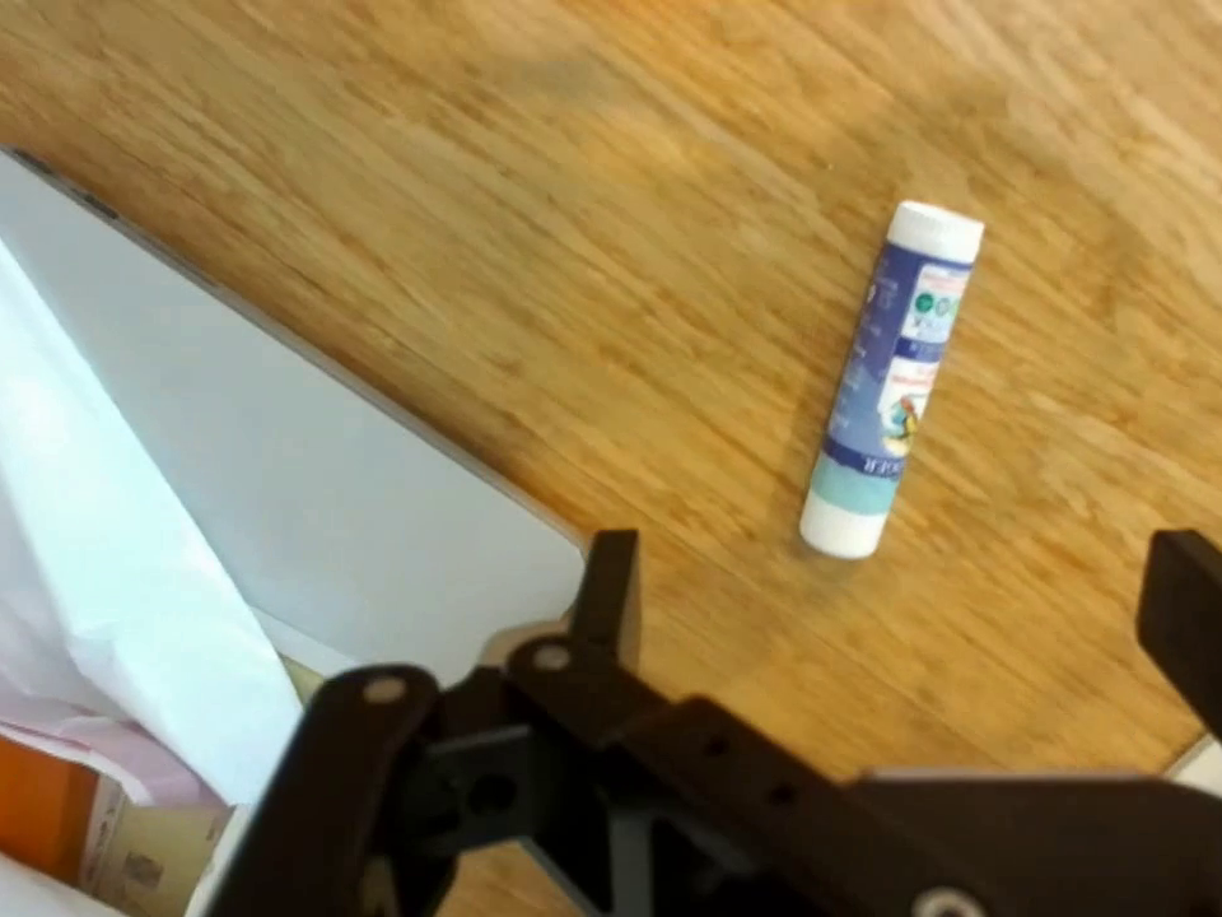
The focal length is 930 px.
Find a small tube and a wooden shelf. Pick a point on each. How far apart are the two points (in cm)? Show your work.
Small tube: pixel (891, 369), depth ~ 25.0 cm
Wooden shelf: pixel (1105, 293), depth ~ 24.7 cm
Offset in the image plane ~ 6.0 cm
Depth offset = 25.0 - 24.7 = 0.3 cm
Distance = sqrt(offset in the image plane**2 + depth offset**2) = sqrt(6.0**2 + 0.3**2) = 6.0 cm
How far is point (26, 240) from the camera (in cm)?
27.4
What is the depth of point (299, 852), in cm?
8.5
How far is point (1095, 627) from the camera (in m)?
0.281
